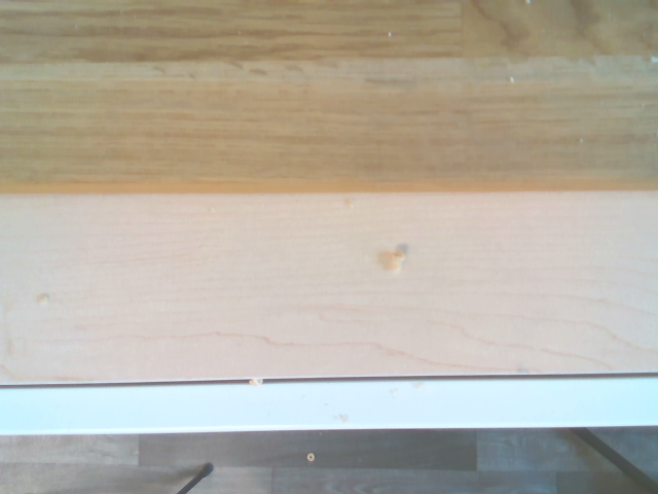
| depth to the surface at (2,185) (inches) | 9 |
